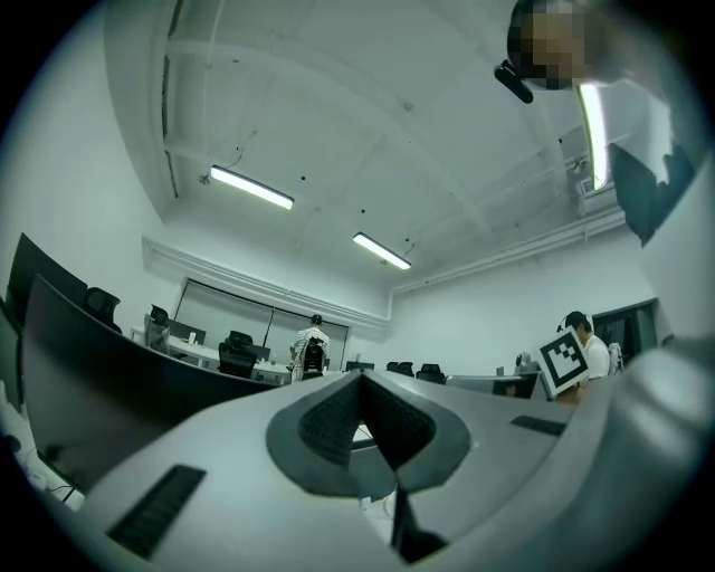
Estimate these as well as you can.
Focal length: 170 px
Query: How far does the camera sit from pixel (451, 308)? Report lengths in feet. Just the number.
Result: 10.2
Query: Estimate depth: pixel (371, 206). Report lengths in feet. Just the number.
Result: 8.7
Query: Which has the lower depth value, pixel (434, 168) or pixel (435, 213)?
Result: pixel (434, 168)
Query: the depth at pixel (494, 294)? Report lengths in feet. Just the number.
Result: 8.2
